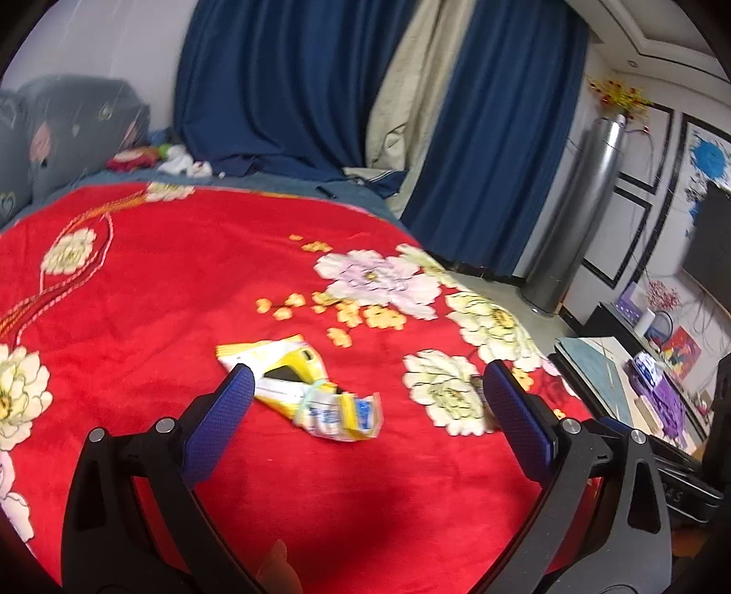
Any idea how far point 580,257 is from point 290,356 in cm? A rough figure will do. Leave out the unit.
244
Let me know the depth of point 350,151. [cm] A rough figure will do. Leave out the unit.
145
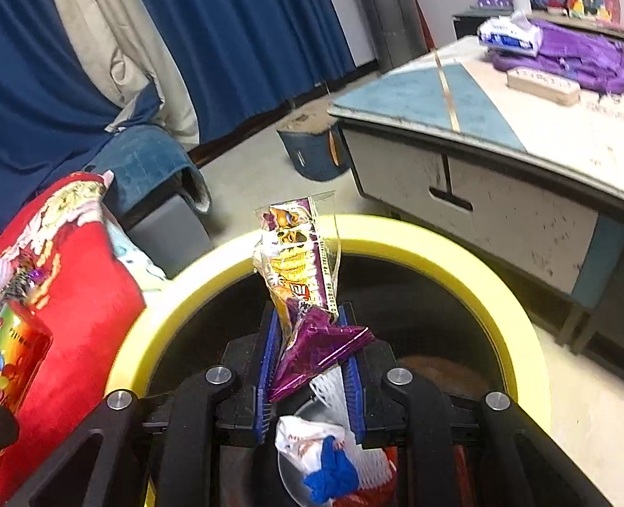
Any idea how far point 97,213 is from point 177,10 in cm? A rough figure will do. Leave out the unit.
166
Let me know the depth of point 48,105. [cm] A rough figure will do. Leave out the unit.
116
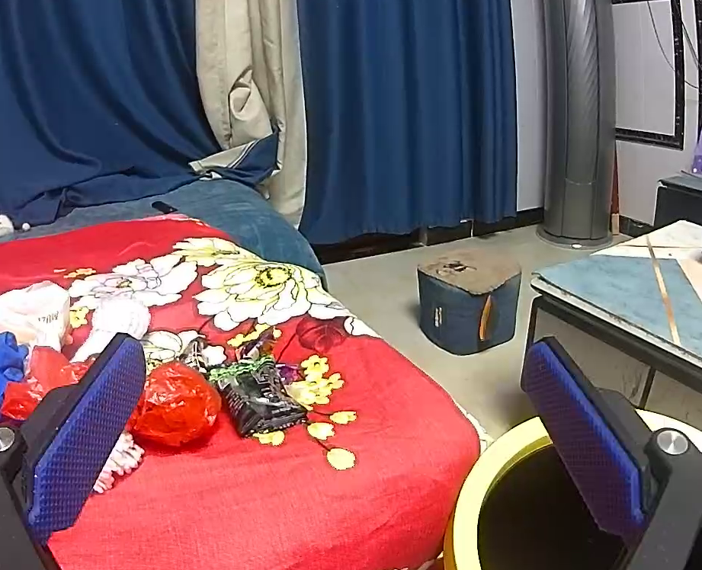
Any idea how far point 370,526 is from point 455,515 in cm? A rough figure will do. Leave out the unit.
6
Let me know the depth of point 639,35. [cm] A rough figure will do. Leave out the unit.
177
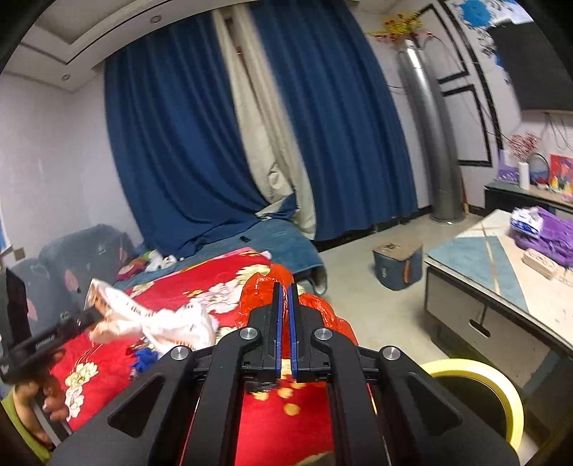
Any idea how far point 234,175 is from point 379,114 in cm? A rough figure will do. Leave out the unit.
144
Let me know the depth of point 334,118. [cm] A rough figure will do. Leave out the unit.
169
